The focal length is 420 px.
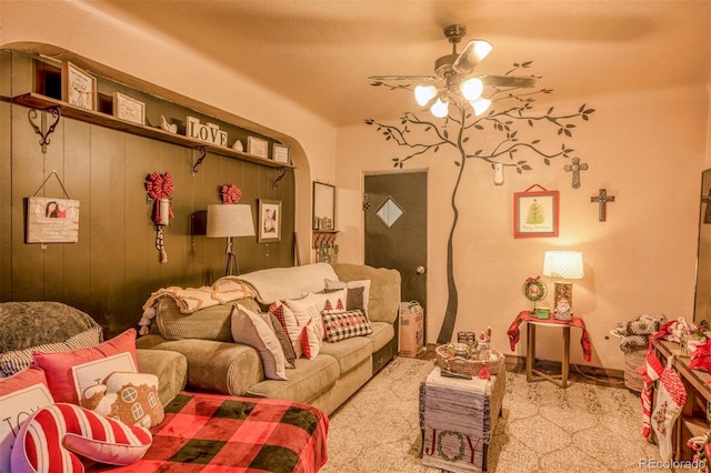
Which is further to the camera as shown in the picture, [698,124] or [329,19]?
[698,124]

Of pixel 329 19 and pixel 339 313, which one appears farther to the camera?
pixel 339 313

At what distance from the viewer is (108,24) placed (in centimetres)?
239

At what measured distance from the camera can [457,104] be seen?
4242 mm

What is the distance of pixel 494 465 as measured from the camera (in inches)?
94.8

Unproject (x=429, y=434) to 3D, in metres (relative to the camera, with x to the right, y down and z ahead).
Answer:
(0.43, 1.15, 2.43)

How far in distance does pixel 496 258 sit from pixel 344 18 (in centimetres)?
288

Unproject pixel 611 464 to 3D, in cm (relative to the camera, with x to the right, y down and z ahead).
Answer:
(148, 132, 242)

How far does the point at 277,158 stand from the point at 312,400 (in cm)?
238

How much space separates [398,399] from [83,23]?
126 inches

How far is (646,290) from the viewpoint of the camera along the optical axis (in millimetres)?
3822

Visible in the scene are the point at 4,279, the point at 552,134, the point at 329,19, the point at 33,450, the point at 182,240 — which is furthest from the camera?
the point at 552,134

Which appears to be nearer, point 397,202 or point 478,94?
point 478,94

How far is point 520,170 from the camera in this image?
4.26 metres

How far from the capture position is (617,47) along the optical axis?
2797mm

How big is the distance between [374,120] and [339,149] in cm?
58

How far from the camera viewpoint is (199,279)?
10.9 feet

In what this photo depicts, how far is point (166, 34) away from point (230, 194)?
131 centimetres

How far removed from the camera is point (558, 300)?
3.87 m

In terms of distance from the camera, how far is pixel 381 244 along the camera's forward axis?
4922mm

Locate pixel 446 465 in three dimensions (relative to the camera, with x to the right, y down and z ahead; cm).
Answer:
(51, 130, 238)

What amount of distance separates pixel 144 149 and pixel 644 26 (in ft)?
10.6

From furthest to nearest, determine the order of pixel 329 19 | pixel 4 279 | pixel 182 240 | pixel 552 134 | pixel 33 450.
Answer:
1. pixel 552 134
2. pixel 182 240
3. pixel 329 19
4. pixel 4 279
5. pixel 33 450
